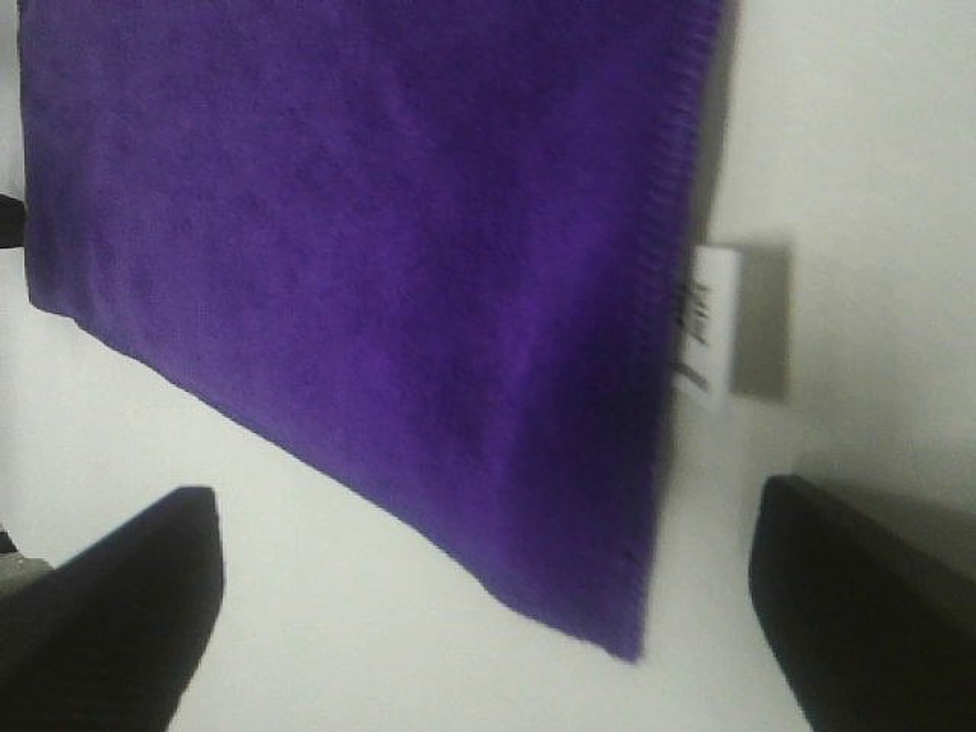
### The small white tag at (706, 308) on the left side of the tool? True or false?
False.

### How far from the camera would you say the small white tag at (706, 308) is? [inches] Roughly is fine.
Approx. 4 inches.

